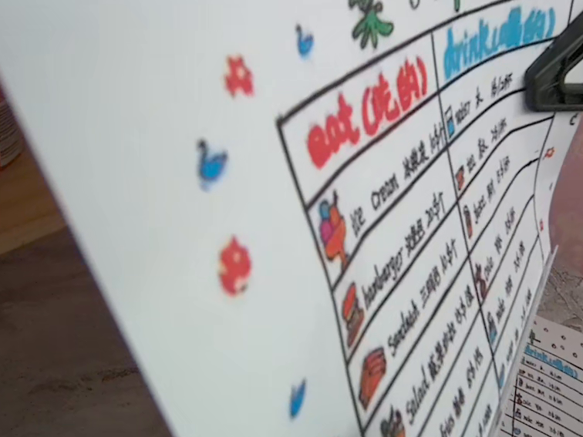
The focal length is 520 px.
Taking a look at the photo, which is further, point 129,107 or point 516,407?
point 516,407

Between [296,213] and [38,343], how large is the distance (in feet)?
1.574

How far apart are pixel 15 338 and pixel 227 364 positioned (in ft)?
1.601

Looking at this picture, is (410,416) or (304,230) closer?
(304,230)

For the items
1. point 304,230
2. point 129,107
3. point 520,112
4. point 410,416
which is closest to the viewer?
point 129,107

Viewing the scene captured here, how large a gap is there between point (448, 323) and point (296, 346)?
0.225ft

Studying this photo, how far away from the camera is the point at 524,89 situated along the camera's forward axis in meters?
0.172

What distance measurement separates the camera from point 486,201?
0.155 metres

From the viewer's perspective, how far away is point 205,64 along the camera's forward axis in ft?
0.206

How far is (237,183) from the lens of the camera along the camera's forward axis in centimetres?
7.0

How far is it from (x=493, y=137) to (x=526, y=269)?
6.0 centimetres

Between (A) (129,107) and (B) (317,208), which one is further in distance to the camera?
(B) (317,208)

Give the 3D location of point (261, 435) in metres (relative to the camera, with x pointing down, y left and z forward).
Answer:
(0.029, 0.004, 0.077)

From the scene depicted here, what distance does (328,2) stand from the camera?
8.2 centimetres

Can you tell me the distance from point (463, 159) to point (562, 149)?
10.8 centimetres

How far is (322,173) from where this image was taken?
86mm

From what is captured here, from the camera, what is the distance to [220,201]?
0.222 feet

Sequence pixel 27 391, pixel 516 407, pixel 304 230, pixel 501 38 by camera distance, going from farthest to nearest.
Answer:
pixel 516 407 → pixel 27 391 → pixel 501 38 → pixel 304 230

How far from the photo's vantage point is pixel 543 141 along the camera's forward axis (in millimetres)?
193

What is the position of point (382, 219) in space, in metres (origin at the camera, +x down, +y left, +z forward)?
(0.000, -0.019, 0.105)

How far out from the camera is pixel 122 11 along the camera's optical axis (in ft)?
0.176

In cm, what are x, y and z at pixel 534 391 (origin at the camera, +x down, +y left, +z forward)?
(18.3, -27.5, 56.2)

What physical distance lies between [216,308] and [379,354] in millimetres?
49
